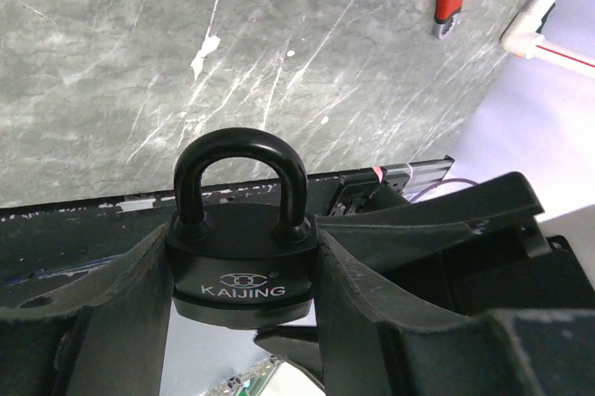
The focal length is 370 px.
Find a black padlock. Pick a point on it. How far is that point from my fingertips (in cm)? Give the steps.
Where the fingertips would meet: pixel (247, 235), depth ≈ 14.9 cm
Black padlock: pixel (241, 245), depth ≈ 12.2 cm
Forward = object depth − fingertip depth = 12.2 − 14.9 = -2.7 cm
Right of the fingertips ≈ -0.1 cm
Down from the fingertips ≈ 0.0 cm
Straight-line distance = √(forward² + right² + down²) = √((-2.7)² + (-0.1)² + 0.0²) = 2.7 cm
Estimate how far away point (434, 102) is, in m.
0.54
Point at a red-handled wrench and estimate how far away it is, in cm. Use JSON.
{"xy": [445, 2], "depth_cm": 38.3}
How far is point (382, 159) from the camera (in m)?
0.55
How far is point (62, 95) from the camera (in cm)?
22.2
